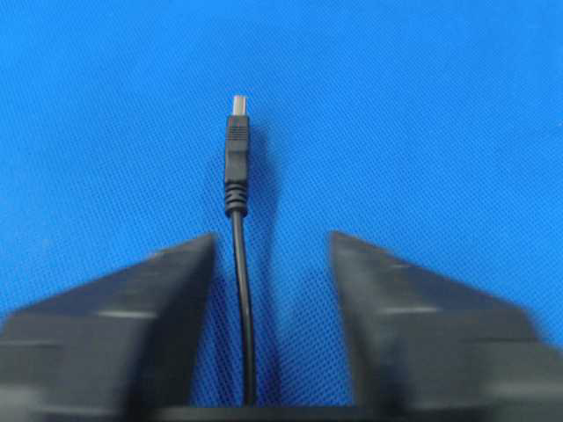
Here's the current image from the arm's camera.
In the comparison between pixel (88, 374) and pixel (12, 172), the closer to the camera is pixel (88, 374).
The Euclidean distance from pixel (560, 276) to pixel (12, 172) measures 178 mm.
Measured from the camera, pixel (508, 141) is 203 mm away.
The distance from the camera to pixel (195, 52) comes out to 222 mm.
The estimated depth of pixel (153, 316) from the camera is 97 mm.
Depth comparison of pixel (560, 276) and pixel (138, 117): the farther is pixel (138, 117).
